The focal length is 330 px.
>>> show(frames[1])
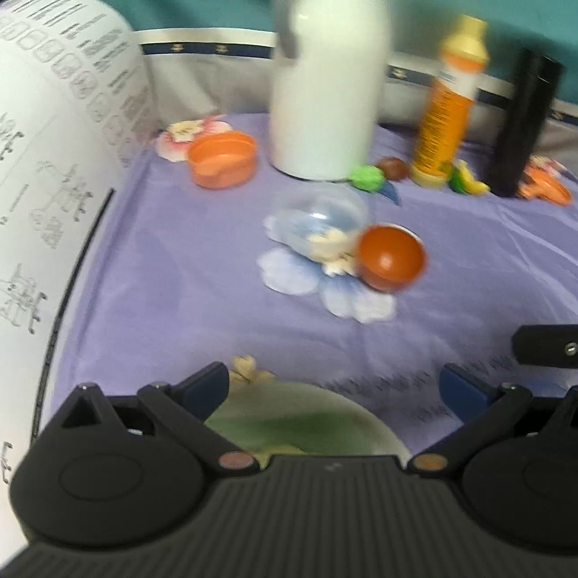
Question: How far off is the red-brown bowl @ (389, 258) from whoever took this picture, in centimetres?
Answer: ~30.8 cm

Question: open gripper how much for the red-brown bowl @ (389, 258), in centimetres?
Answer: ~6.5 cm

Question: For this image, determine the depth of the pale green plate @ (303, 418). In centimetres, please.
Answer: ~20.6 cm

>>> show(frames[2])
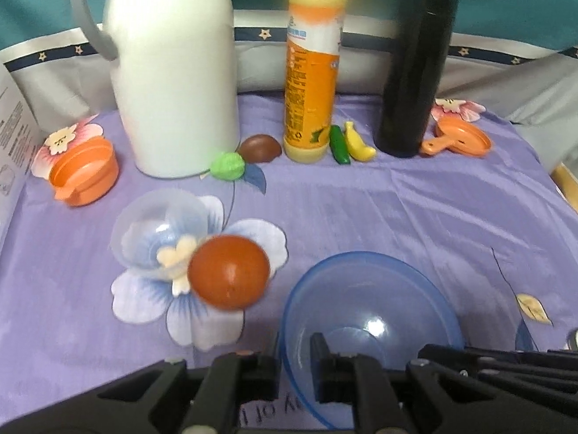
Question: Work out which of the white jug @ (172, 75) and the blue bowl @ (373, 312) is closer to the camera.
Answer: the blue bowl

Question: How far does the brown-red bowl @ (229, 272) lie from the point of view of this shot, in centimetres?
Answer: ~24.3 cm

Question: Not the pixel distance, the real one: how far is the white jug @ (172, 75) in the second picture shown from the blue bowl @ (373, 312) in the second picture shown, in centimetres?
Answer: ~27.3 cm

